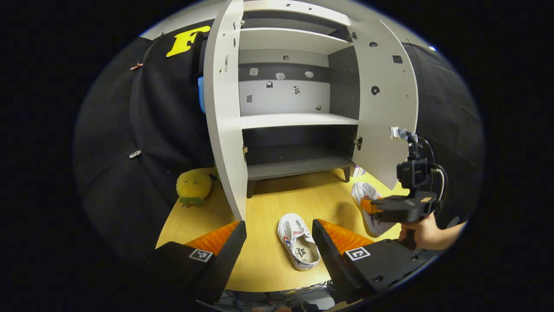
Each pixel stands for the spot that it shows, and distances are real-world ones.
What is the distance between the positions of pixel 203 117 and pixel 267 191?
1.921 ft

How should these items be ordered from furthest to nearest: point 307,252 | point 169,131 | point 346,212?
point 169,131 > point 346,212 > point 307,252

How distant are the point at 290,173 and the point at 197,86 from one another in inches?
29.20

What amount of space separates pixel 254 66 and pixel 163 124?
66.9 cm

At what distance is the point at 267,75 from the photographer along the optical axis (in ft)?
1.95

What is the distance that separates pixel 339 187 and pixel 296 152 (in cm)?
28.0

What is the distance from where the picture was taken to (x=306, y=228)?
0.34 meters

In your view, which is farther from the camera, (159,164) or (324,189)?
(159,164)

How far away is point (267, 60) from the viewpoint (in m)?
0.55

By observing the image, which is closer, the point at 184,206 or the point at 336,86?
the point at 184,206

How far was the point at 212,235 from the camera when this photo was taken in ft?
0.35

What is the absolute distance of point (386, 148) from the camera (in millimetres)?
354

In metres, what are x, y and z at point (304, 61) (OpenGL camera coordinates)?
(0.153, 0.587, -0.574)

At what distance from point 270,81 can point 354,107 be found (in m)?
0.43

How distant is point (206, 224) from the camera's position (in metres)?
0.39

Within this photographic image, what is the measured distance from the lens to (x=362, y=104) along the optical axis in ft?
1.42

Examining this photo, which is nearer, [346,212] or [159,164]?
[346,212]

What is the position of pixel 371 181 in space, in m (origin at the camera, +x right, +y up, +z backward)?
(0.493, -0.146, -0.588)

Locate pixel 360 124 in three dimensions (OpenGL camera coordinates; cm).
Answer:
(33.9, 15.0, -47.5)

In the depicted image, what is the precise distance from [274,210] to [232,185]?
0.936 ft

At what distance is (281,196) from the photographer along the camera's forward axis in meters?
0.54

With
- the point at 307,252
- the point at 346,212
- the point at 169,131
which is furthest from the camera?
the point at 169,131

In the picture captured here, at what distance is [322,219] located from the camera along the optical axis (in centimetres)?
41.5
